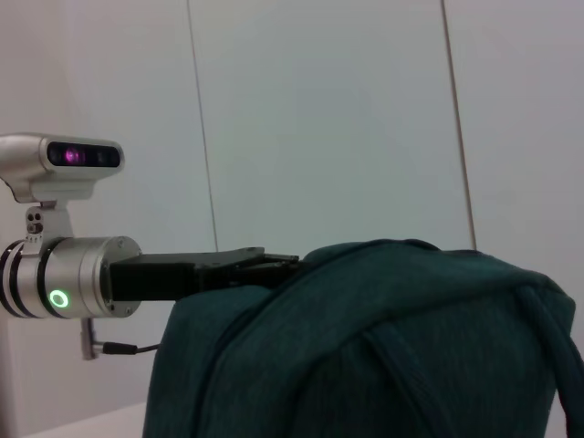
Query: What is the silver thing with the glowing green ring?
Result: It is the cylindrical wrist of a robot arm, with a black gripper attached.
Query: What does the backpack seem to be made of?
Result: It seems to be made of woven fabric.
Query: quick q: the pale panelled wall seen at <319, 118> farther from cam than the spot at pixel <196, 96>? Return a boolean.
Result: False
Query: how far apart the spot at pixel <31, 276> and the pale panelled wall seen at <319, 118>
Roughly is fine. Say it as you would aloud.
Result: Three hundred sixty millimetres
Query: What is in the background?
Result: The background is a plain pale wall with thin vertical seams.
Query: The spot at pixel <31, 276> and the spot at pixel <204, 131>: which of them is farther from the lens?
Result: The spot at pixel <204, 131>
Query: How much deeper does the spot at pixel <507, 202> sit in the image than the spot at pixel <108, 311>? Roughly is fine. Say it as you would aloud.
Result: One hundred sixty-four millimetres
